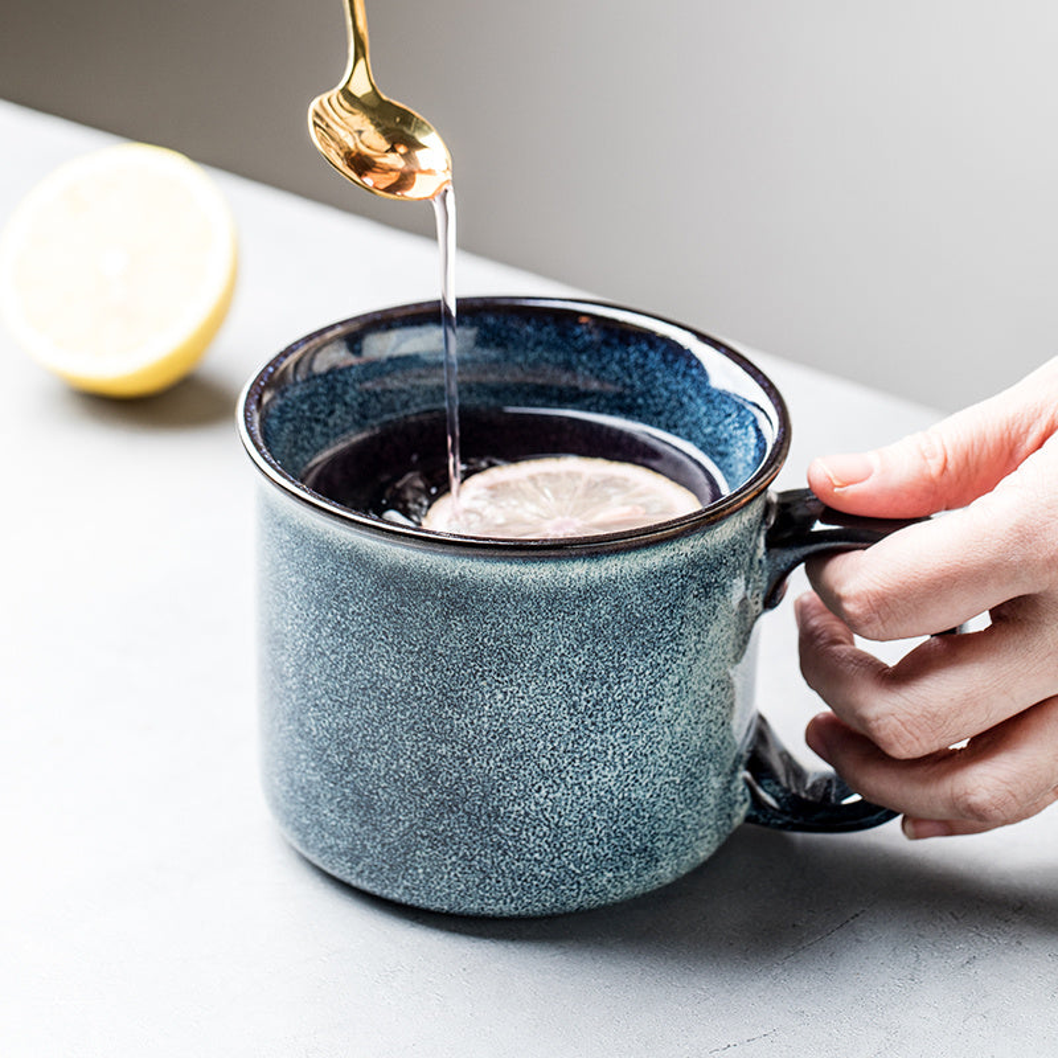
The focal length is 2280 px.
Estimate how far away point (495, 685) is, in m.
0.366
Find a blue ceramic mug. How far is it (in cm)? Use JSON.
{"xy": [525, 636], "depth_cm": 36.3}
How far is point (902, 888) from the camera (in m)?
0.414
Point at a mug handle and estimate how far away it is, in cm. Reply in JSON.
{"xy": [769, 755], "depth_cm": 40.8}
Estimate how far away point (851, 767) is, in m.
0.407
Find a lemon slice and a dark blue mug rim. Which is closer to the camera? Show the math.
Lemon slice: pixel (561, 500), depth ≈ 43.2 cm
Dark blue mug rim: pixel (512, 546), depth ≈ 35.6 cm
Comparison: 35.6 < 43.2
Closer to the camera: dark blue mug rim
